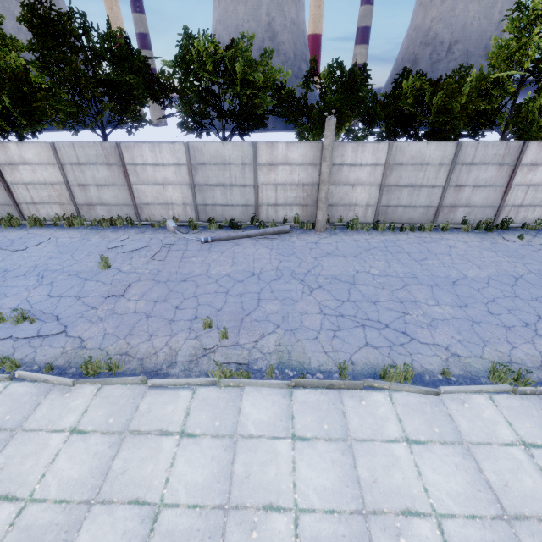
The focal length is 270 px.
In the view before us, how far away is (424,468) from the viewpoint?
4.39 metres

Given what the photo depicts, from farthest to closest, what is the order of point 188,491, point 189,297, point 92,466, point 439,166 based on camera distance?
1. point 439,166
2. point 189,297
3. point 92,466
4. point 188,491

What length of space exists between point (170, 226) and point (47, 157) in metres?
6.40

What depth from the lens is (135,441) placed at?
4.77 metres

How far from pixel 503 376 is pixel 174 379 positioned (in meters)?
6.83

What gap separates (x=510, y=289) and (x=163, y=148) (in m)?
14.3

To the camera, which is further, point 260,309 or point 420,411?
point 260,309

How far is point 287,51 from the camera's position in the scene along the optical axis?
62.2 metres

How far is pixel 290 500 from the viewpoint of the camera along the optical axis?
4.04m

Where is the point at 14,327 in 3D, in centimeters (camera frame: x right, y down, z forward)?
(-685, 151, 725)

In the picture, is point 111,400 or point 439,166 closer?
point 111,400

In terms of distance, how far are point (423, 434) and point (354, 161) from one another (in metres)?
10.7

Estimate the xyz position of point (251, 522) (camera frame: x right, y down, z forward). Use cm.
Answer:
(-28, 356, 383)

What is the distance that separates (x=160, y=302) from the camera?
8.16 metres

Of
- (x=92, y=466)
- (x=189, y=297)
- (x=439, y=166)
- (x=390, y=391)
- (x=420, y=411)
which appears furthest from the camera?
(x=439, y=166)

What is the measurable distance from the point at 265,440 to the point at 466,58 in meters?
87.6

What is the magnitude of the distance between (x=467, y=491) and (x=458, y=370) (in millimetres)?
2512

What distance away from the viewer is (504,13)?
58.6 meters

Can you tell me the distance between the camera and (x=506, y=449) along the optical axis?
4.63m

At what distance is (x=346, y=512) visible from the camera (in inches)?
154

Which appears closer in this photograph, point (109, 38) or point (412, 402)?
point (412, 402)

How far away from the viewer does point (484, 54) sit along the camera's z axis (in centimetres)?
6041

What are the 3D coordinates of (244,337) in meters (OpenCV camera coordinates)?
(-0.68, 1.70, 6.91)
